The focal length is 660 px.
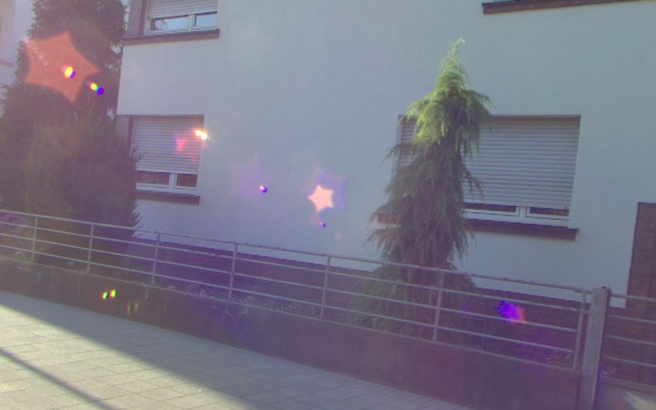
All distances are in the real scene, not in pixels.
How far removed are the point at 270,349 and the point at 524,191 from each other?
13.9ft

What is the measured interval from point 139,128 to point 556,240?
9.17m

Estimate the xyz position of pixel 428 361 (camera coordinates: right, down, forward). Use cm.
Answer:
(98, 147, 632)

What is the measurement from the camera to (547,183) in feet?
29.7

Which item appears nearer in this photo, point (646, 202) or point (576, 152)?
point (646, 202)

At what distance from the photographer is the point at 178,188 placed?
1357cm

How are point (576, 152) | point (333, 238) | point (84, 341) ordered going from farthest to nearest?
point (333, 238), point (576, 152), point (84, 341)

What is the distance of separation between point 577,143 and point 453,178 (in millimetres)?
2153

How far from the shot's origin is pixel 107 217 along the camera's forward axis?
37.4 feet

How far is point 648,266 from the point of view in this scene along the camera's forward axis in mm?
7993

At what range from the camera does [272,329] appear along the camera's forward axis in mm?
7548

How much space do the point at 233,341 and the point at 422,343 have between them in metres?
2.53

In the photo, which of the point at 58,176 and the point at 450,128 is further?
the point at 58,176

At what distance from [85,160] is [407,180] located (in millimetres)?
5924

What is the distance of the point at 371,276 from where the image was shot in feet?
27.9

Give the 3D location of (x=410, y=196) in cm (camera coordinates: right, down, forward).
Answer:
(105, -9, 835)

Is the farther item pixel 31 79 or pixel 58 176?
pixel 31 79

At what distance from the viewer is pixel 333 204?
11.0 meters

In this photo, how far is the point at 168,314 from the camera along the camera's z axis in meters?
8.59

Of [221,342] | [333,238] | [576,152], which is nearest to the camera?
[221,342]

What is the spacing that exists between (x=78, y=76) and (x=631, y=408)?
1738 cm

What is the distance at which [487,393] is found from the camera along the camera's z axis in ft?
19.5

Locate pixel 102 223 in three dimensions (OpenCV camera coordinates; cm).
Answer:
(-371, 33, 1137)
